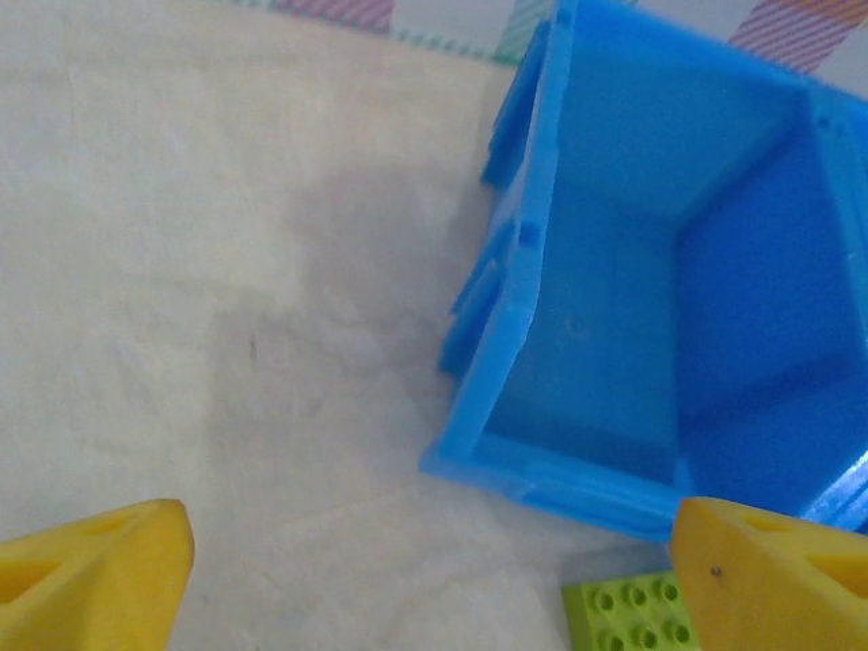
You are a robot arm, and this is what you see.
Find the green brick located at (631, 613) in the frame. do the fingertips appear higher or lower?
higher

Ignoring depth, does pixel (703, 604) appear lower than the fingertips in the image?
yes

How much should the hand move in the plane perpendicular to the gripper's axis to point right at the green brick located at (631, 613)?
right by 0.086 m; down by 0.133 m

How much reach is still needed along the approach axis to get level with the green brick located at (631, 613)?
0.078 m

